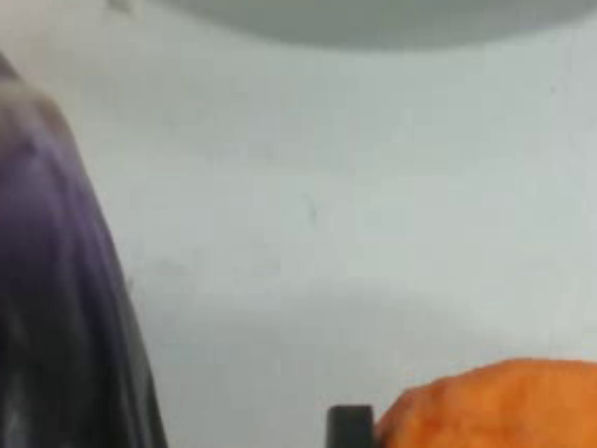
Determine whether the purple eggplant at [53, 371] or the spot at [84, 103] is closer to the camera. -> The purple eggplant at [53, 371]
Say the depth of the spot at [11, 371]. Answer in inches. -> 8.9 in
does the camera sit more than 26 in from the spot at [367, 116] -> Nope
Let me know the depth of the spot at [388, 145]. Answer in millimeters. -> 274 mm
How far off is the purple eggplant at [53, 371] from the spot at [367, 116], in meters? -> 0.093 m
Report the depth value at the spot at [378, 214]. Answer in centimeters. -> 26.8 cm
